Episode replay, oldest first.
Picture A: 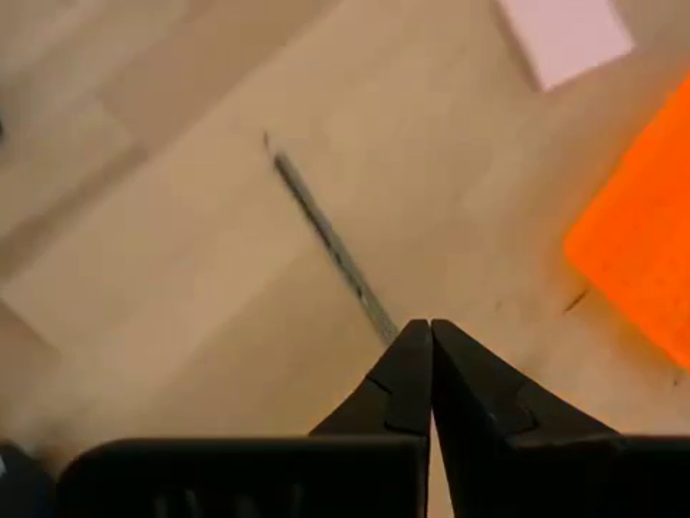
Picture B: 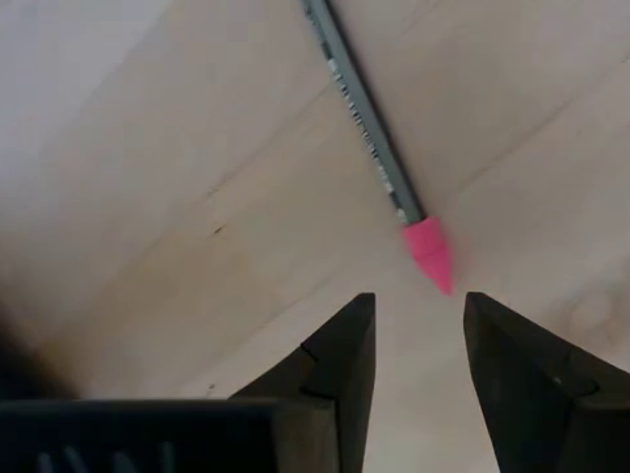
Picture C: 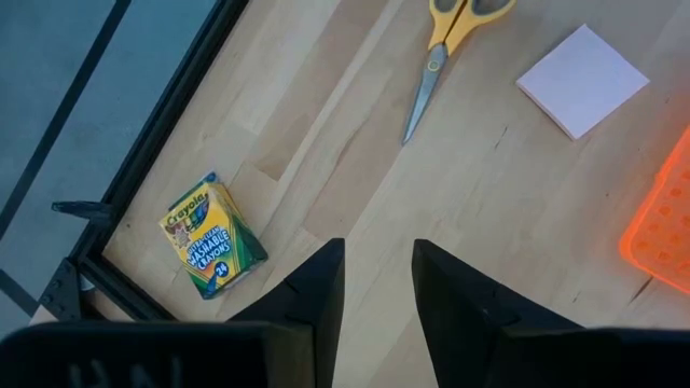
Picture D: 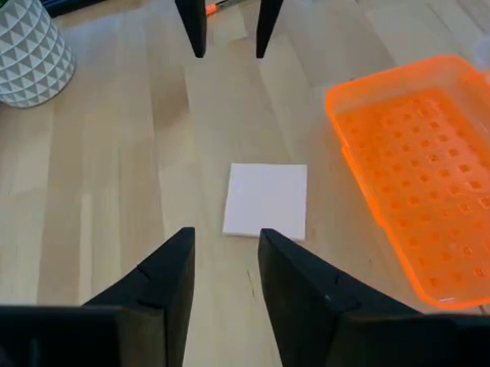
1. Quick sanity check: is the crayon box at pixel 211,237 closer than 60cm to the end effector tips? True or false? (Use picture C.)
True.
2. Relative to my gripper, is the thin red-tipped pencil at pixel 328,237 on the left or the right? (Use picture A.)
Left.
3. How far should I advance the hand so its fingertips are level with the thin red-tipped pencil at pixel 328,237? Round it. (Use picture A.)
~16cm.
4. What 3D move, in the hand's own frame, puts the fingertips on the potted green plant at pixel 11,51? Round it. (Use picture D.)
Left: 24cm, then up: 7cm, then forward: 33cm.
